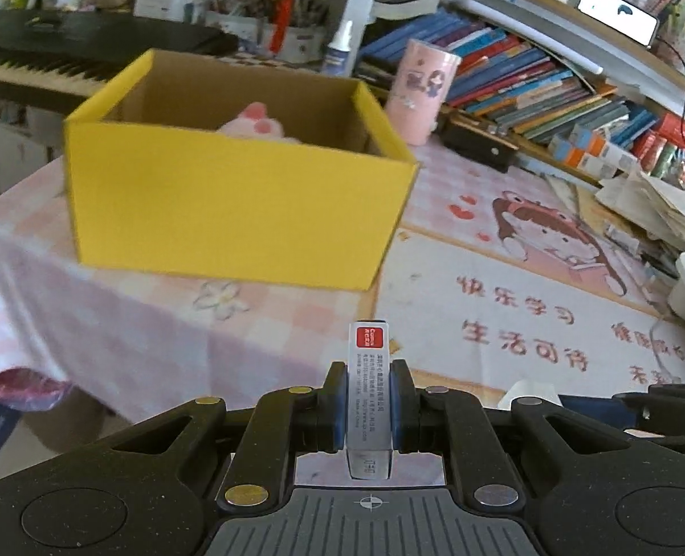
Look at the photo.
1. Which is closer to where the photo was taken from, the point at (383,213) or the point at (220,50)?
the point at (383,213)
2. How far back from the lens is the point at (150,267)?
0.297 metres
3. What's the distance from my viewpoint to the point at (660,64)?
0.549 metres
